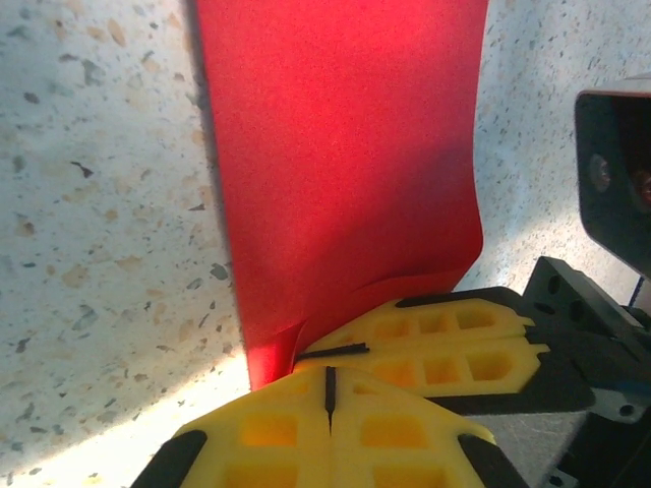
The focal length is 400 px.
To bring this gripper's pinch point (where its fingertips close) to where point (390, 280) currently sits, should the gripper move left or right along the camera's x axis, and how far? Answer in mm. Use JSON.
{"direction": "right", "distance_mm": 19}

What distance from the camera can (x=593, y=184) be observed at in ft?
0.355

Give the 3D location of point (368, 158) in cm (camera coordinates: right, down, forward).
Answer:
(1.2, -2.3, 10.6)

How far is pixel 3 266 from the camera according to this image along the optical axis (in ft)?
0.204

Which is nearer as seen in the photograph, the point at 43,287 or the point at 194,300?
the point at 43,287

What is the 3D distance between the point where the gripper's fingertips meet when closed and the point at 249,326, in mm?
25

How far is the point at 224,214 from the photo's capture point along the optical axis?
8.4cm

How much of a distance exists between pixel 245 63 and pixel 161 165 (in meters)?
0.025

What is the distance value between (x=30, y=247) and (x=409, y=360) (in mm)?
85

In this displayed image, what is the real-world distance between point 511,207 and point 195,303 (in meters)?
0.146

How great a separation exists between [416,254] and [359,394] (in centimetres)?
6.7

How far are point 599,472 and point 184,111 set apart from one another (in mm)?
124

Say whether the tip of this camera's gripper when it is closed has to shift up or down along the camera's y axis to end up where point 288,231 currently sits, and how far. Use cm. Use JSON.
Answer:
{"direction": "up", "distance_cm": 3.7}

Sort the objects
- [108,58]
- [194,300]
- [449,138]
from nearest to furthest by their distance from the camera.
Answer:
[108,58]
[194,300]
[449,138]

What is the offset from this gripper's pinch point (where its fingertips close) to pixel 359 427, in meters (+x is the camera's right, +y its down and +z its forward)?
(0.005, -0.003, -0.026)

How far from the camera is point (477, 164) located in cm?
14.5

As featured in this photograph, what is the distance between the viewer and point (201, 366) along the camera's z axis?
0.094 m

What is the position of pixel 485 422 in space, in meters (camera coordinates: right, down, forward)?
(0.033, 0.037, 0.082)

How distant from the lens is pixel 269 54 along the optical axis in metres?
0.079

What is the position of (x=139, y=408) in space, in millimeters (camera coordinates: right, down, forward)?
(-41, 37, 87)

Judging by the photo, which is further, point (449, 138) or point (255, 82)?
point (449, 138)

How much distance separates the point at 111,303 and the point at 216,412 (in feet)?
0.095

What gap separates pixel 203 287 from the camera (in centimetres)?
8.7

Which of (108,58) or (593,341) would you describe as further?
(593,341)

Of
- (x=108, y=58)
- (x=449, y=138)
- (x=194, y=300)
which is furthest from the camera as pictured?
(x=449, y=138)

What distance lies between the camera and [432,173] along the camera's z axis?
12.6 cm

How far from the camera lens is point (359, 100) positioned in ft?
0.321
